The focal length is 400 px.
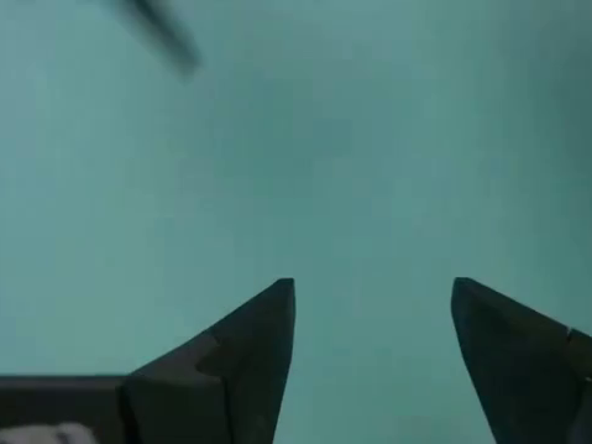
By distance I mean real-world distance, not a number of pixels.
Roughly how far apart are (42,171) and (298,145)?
0.205 m

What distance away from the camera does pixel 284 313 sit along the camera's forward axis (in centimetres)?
8.9

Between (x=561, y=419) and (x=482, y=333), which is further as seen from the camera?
(x=482, y=333)

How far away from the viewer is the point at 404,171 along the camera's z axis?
0.860 feet

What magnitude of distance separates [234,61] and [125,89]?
9.2cm

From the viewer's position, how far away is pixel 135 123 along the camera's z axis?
12.71 inches

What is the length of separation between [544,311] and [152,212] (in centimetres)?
26.6

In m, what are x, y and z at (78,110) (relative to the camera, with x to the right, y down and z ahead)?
(-0.174, -0.090, 0.339)

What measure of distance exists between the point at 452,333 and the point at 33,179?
0.329 m

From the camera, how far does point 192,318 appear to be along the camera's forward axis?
0.270 m

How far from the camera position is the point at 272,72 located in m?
0.307

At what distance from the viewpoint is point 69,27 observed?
0.366 metres

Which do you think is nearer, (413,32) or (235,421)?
(235,421)

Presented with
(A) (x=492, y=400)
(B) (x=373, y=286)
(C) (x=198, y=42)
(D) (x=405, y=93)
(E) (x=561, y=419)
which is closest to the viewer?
(E) (x=561, y=419)

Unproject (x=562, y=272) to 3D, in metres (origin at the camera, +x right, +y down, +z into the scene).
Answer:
(0.159, 0.030, 0.223)

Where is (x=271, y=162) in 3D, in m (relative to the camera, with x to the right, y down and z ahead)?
(-0.017, -0.042, 0.287)

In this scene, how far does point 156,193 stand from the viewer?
0.302 meters

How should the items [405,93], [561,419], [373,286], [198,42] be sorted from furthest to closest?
[198,42] → [405,93] → [373,286] → [561,419]

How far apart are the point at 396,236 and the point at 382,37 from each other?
0.152 meters

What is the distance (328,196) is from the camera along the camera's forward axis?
27.0 centimetres

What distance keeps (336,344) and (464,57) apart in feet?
0.708

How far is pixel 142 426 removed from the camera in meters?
0.039

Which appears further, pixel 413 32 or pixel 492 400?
pixel 413 32
